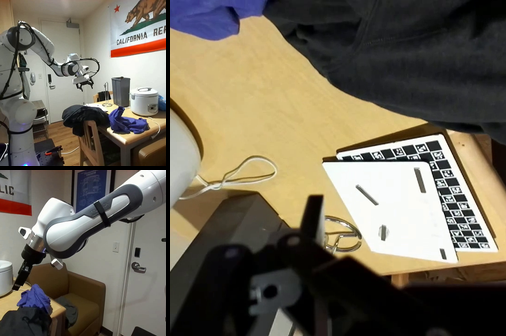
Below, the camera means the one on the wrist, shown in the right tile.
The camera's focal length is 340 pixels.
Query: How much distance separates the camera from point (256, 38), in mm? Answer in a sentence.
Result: Relative to the camera, point (256, 38) sits at a depth of 486 mm.
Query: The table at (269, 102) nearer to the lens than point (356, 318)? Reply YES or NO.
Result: NO
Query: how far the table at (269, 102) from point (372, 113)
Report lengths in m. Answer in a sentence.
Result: distance from the table at (269, 102) to point (372, 113) is roughly 0.172 m
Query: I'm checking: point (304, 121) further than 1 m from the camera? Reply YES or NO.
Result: NO
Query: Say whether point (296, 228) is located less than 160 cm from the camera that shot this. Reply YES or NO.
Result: YES
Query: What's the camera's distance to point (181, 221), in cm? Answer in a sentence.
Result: In this image, the depth of point (181, 221) is roughly 98.6 cm.
